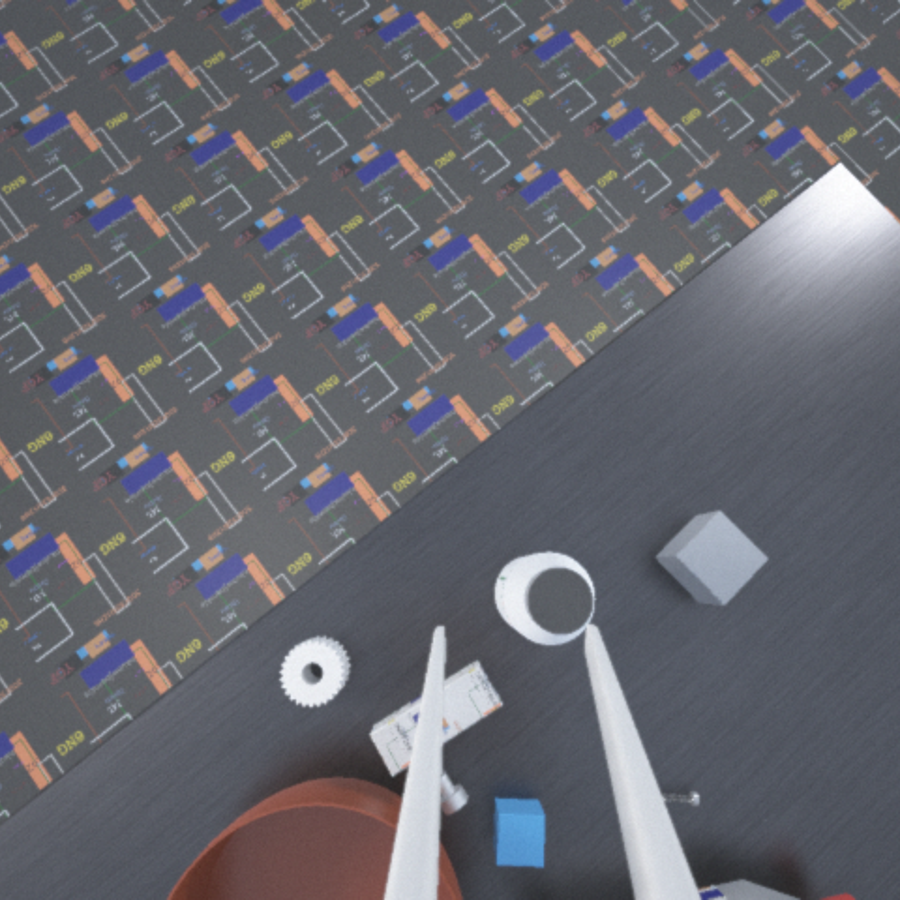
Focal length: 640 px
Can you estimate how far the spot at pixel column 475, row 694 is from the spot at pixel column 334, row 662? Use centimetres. 7.9
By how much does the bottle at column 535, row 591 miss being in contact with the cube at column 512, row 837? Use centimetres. 9.1
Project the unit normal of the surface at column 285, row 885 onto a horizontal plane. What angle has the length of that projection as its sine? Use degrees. 0
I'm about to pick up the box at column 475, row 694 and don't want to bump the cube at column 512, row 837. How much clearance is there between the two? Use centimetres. 4.5
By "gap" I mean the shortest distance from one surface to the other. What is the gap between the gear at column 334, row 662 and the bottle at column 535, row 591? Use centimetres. 9.1
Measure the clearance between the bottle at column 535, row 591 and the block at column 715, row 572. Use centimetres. 5.6
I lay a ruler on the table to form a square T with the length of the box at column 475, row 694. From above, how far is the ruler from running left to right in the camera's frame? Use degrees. 57
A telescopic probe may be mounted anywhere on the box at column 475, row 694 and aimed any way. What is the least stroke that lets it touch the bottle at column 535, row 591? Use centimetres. 2.8
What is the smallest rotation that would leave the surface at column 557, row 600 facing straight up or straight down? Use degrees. 0
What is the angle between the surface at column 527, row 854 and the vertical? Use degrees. 90
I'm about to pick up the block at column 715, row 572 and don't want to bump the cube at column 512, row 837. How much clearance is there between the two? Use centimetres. 14.7
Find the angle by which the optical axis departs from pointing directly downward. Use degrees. 11
